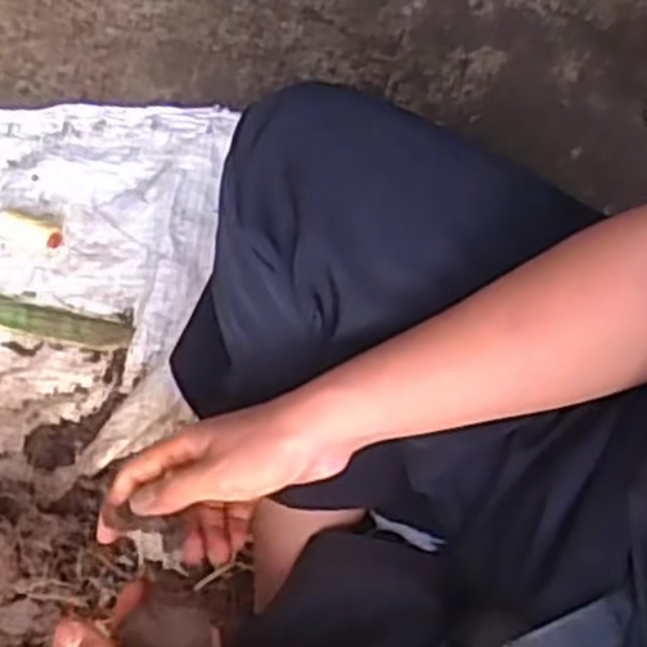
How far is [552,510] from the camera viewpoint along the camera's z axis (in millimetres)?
506

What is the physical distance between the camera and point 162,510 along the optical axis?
55.9cm

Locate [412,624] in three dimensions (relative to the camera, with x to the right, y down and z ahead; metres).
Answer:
(0.056, 0.186, 0.595)

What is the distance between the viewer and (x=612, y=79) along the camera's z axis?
0.915 meters

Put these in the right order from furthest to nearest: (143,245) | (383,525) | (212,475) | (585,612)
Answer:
(143,245)
(383,525)
(212,475)
(585,612)

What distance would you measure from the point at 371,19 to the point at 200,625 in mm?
641

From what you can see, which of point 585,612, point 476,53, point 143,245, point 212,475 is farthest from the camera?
point 476,53

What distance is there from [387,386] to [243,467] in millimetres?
95

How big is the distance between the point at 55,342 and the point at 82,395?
0.055 metres

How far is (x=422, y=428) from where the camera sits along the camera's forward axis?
54.5cm

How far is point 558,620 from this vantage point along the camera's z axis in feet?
1.514

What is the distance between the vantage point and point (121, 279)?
0.827 metres

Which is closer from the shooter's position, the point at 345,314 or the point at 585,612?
the point at 585,612

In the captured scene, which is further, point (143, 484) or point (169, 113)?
point (169, 113)

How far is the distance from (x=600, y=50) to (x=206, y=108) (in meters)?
0.408

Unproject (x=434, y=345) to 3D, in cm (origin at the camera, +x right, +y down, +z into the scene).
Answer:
(6.2, 1.2, 52.1)

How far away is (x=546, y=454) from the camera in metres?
0.526

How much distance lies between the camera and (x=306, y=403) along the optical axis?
54.6 cm

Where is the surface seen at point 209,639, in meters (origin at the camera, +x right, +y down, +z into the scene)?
(-0.062, 0.173, 0.535)

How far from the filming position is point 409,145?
0.574m

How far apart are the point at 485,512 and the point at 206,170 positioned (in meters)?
0.448

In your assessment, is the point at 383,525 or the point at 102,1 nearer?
the point at 383,525

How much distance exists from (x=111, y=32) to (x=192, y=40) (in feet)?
0.272
